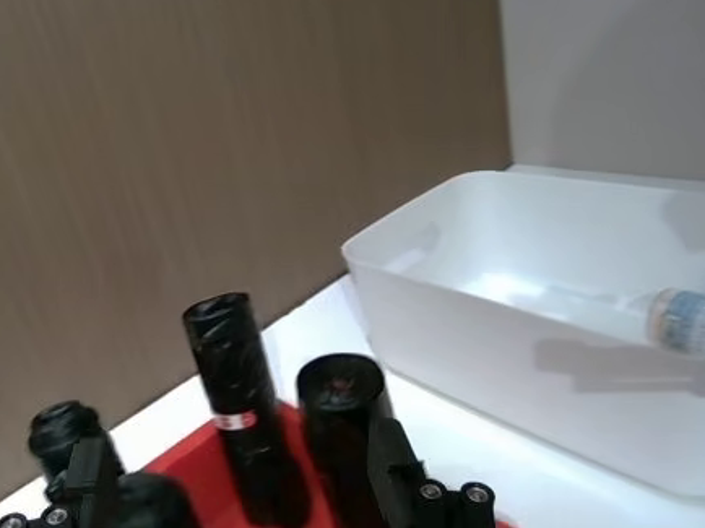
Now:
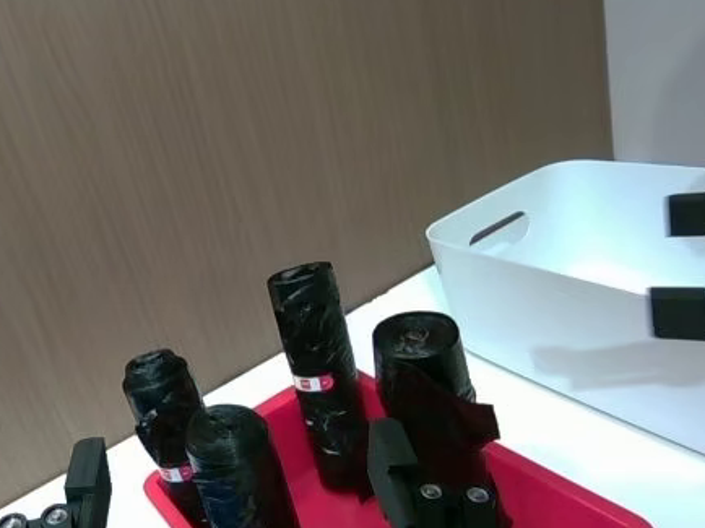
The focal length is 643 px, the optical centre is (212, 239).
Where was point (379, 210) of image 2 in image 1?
[293, 221]
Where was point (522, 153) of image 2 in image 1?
[430, 159]
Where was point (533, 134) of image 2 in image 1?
[440, 140]
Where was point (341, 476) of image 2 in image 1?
[267, 512]
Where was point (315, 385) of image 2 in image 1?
[237, 423]
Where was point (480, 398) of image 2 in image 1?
[399, 418]
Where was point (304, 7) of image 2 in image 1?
[214, 14]
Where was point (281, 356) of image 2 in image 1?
[198, 377]
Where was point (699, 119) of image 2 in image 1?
[589, 126]
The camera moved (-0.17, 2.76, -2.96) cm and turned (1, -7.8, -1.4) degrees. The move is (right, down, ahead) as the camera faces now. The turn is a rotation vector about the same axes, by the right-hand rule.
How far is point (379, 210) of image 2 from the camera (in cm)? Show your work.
Match in image 1: (293, 221)
Lens distortion: small
With the camera's turn undone = (293, 221) rotated by (-1, 7.8, 1.4) degrees = (384, 235)
Parallax in y = 235 - 210 = 25 px
Pixels from centre = 235 - 239 = -4 px
Depth = (focal length * move down - pixels from centre * move ahead) / parallax = (643 * 2.76 - (-4) * (-2.96)) / 25 = (1774.68 - 11.84) / 25 = 1762.84 / 25 = 70.5 cm
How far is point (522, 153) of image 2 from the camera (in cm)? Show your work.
Match in image 1: (430, 159)
Lens distortion: small
With the camera's turn undone = (430, 159) rotated by (-1, 7.8, 1.4) degrees = (534, 173)
Parallax in y = 173 - 153 = 20 px
Pixels from centre = 173 - 239 = -66 px
Depth = (focal length * move down - pixels from centre * move ahead) / parallax = (643 * 2.76 - (-66) * (-2.96)) / 20 = (1774.68 - 195.36) / 20 = 1579.32 / 20 = 79.0 cm
